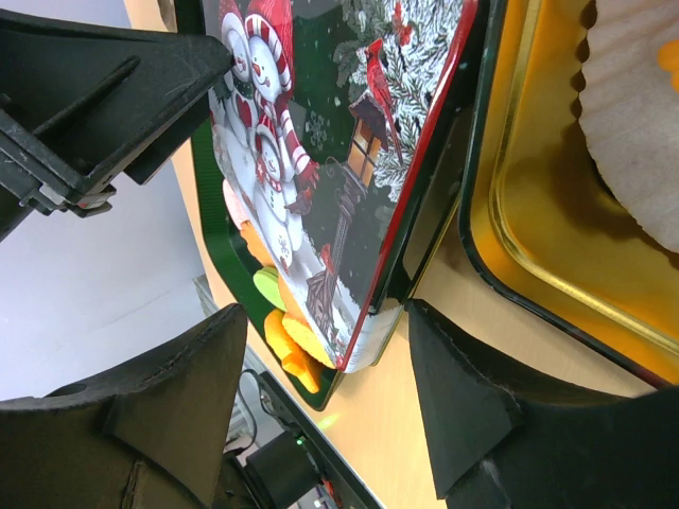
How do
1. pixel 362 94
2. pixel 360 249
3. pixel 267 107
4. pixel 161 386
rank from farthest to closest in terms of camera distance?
pixel 267 107, pixel 360 249, pixel 362 94, pixel 161 386

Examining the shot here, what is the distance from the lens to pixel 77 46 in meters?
0.15

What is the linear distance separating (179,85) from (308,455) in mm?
367

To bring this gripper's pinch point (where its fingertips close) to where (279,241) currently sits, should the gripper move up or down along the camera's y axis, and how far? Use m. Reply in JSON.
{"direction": "up", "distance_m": 0.027}

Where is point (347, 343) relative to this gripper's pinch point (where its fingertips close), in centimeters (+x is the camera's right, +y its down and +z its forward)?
(0.8, 1.4, 1.6)

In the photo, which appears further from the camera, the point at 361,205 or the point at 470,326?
the point at 470,326

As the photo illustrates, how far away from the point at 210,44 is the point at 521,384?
165 mm

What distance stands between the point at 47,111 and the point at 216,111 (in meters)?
0.07

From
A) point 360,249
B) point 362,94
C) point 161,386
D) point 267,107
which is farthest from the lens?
point 267,107

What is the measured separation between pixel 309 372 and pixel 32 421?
281 millimetres

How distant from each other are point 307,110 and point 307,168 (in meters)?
0.02

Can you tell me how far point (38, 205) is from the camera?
0.504 feet

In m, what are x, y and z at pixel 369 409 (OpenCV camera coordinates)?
(0.019, 0.100, 0.275)

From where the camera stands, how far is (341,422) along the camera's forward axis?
0.33 m

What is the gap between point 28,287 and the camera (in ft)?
1.65

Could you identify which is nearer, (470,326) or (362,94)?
(362,94)

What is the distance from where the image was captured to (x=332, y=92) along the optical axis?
4.62 inches

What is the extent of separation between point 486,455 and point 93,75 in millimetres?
177

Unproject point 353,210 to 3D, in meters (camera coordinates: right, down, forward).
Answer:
(0.004, -0.014, 0.128)

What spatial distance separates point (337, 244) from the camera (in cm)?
14.4

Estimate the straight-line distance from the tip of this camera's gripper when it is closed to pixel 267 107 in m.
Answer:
0.08

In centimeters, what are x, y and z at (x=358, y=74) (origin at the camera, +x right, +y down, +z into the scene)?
(0.4, -4.6, 10.4)

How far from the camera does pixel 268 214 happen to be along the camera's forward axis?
197 mm

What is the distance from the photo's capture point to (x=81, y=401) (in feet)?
0.21

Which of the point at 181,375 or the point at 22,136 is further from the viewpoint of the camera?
the point at 22,136

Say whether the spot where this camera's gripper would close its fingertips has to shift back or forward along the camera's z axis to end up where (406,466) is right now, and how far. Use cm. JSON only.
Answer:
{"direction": "forward", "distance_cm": 11.3}

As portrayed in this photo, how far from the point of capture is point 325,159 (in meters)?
0.13
